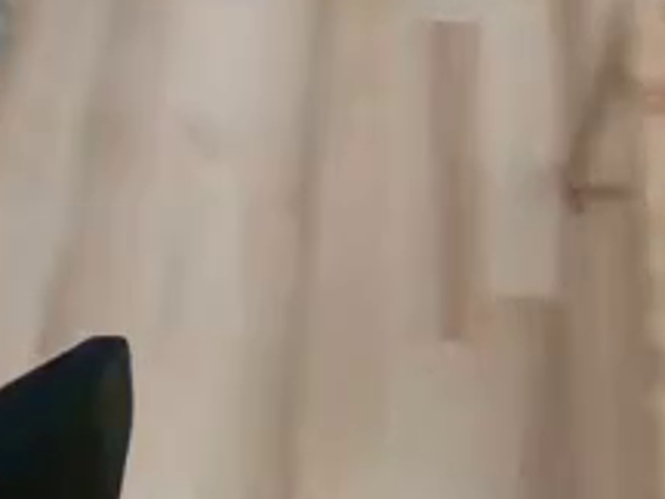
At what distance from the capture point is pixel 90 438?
92mm

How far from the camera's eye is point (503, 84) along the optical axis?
1.901 feet

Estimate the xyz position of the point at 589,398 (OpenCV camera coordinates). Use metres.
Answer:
(0.130, 0.075, 0.504)

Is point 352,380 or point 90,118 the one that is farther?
point 90,118

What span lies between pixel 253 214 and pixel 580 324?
0.607ft

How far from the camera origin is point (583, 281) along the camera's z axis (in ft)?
1.74

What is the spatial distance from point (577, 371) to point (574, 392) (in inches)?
0.45

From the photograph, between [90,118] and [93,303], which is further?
[90,118]

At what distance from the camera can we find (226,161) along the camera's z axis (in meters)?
0.56

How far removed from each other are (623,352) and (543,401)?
0.165 ft

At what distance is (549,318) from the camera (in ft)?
1.71

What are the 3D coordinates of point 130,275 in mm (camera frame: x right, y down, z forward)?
(-108, 14, 538)

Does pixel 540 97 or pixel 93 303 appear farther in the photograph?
pixel 540 97

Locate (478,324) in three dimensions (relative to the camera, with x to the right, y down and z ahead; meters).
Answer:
(0.077, 0.039, 0.521)

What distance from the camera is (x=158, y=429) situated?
1.656ft

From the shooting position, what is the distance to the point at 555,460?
0.49m

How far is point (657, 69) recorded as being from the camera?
38.5cm

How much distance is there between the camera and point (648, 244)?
35.6 centimetres

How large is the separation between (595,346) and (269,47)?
257 millimetres

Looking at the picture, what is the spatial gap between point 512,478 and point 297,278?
151mm
